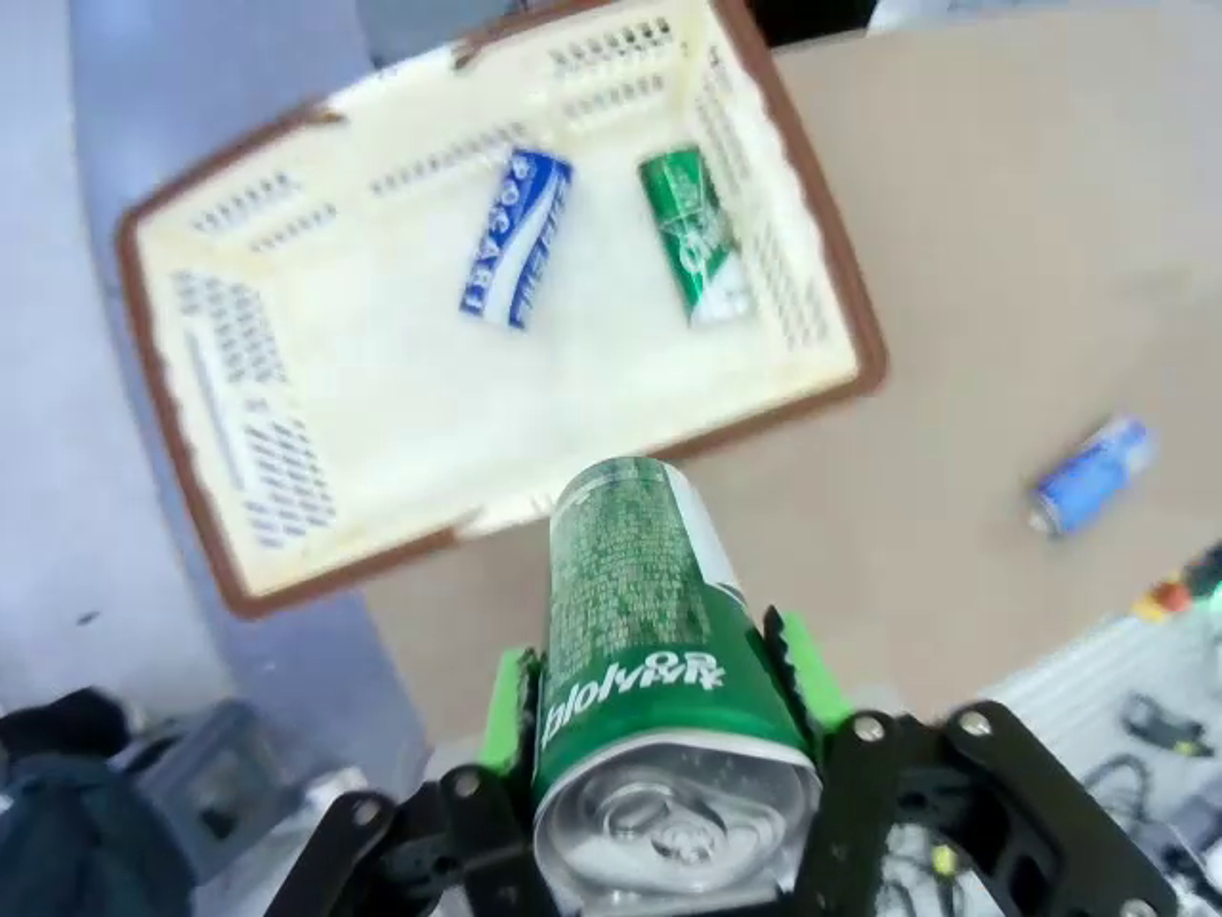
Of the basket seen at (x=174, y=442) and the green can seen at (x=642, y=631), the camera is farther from the basket.
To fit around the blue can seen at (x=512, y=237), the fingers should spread 0.047m.
